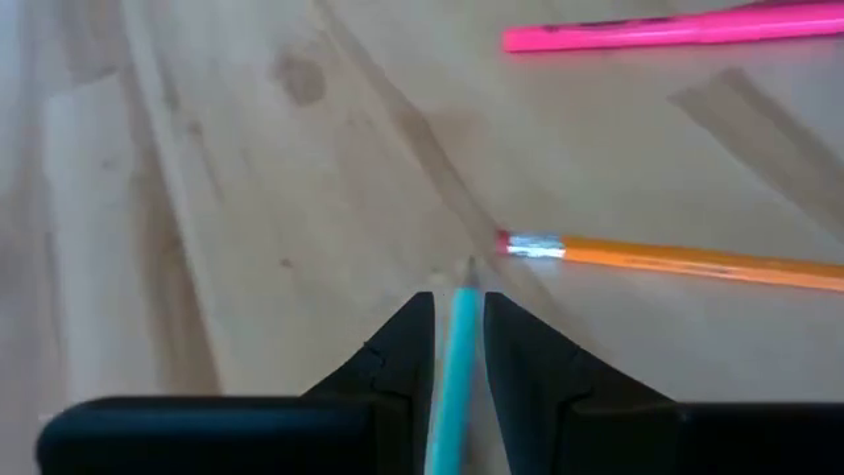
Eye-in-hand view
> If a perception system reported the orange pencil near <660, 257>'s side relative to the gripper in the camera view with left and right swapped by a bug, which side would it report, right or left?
left
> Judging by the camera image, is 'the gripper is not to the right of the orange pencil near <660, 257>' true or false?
true
